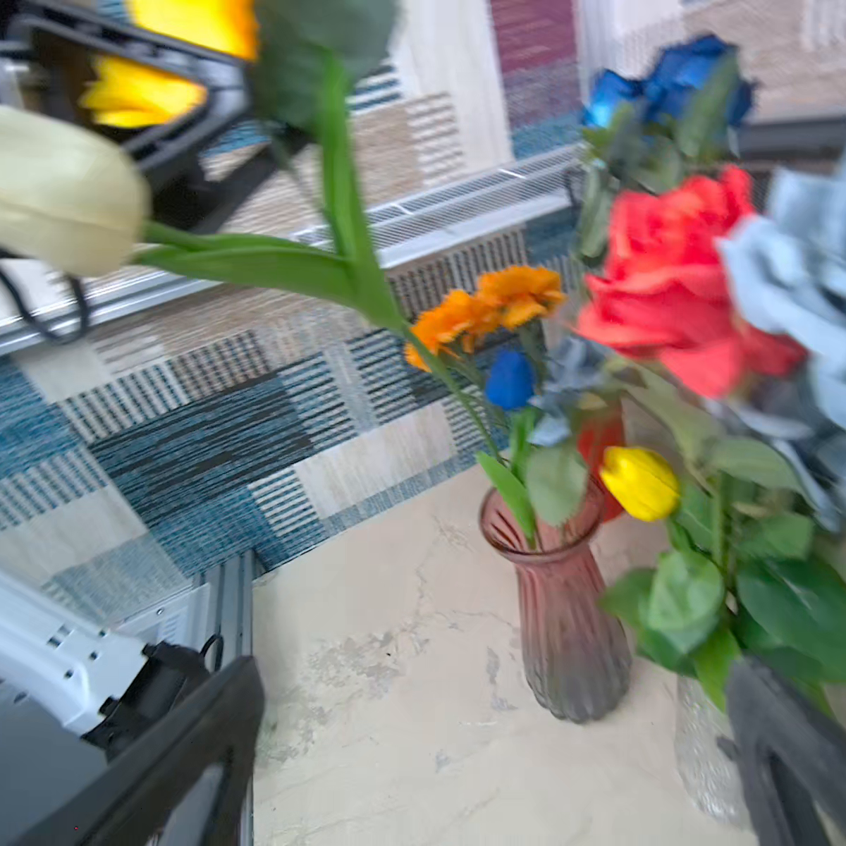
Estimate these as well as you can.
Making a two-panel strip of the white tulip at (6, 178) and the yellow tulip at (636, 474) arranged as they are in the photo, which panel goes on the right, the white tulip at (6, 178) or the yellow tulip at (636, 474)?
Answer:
the yellow tulip
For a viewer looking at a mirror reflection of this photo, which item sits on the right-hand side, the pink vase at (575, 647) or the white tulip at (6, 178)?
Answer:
the white tulip
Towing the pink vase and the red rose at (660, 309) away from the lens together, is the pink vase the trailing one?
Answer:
no
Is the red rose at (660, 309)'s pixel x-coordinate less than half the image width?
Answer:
no
